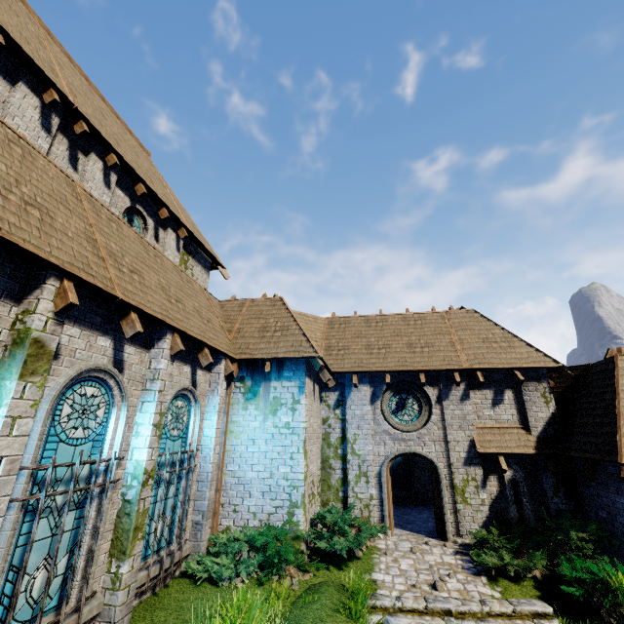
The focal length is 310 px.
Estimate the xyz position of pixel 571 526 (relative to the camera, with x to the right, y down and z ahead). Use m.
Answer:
(7.69, 6.33, 9.23)

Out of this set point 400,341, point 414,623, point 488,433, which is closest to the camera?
point 414,623

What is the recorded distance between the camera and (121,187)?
35.8ft

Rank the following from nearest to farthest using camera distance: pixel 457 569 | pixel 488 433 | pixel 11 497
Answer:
1. pixel 11 497
2. pixel 457 569
3. pixel 488 433

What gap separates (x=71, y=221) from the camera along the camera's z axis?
6.13 metres

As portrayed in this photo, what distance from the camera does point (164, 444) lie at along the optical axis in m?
8.00

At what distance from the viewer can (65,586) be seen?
5.32m

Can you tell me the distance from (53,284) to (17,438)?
7.37ft

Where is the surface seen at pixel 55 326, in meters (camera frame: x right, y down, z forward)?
(-4.01, 0.22, 4.88)

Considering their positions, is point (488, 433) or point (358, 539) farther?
point (488, 433)

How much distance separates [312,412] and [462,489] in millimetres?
6022

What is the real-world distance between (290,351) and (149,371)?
186 inches

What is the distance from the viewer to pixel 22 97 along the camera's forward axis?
7688 mm

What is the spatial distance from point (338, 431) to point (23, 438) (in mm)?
10421

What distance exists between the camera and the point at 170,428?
8.27 meters

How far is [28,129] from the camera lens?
7.78 metres

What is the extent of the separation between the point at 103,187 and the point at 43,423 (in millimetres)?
7982

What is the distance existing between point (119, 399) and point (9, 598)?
310 cm

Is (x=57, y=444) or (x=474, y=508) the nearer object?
(x=57, y=444)

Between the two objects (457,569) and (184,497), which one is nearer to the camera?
(184,497)

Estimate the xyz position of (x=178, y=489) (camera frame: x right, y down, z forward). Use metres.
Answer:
(-3.62, 4.84, 8.48)

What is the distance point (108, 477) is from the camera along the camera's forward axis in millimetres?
5922

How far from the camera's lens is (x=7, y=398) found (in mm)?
4215
